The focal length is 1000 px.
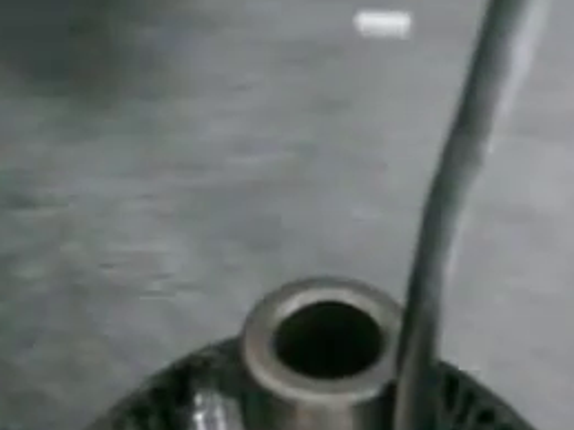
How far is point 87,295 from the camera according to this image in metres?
0.19

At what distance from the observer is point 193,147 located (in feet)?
0.57

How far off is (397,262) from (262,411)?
74 millimetres

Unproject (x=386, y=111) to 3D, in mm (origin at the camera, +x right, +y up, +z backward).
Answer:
(17, 18, -169)

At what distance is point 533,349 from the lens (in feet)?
0.64

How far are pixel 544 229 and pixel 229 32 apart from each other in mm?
67

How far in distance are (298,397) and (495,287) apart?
84 millimetres

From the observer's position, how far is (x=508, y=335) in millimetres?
193

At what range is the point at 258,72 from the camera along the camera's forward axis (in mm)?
166

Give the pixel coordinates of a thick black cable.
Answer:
[519, 29]

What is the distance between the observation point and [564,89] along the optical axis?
6.47 inches

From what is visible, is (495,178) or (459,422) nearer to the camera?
(459,422)

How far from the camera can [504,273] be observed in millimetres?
185

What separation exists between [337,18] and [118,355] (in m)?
0.08

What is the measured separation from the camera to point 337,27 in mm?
161

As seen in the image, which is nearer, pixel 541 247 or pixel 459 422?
pixel 459 422

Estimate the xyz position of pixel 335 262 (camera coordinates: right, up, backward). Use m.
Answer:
(0.009, -0.009, -0.186)

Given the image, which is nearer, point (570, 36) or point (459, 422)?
point (459, 422)
